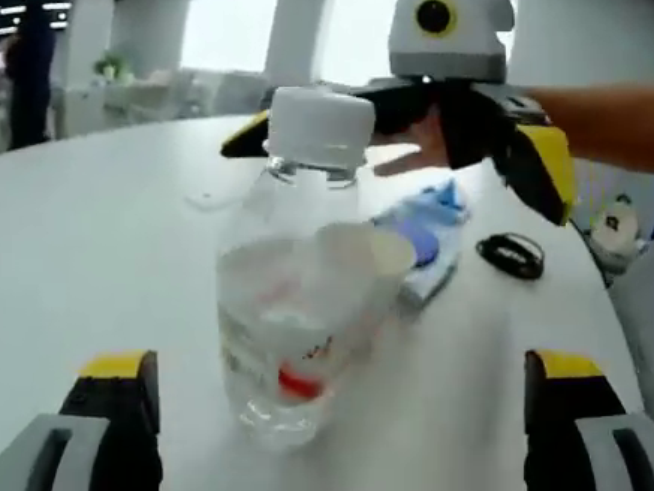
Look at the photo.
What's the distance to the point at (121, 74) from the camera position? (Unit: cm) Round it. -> 240
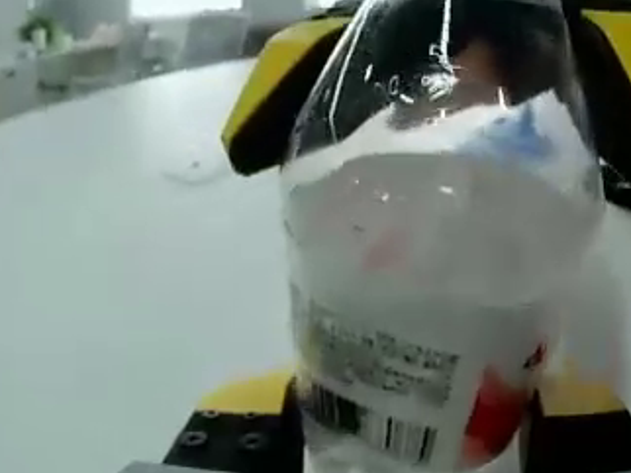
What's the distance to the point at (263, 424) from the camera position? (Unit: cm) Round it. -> 9
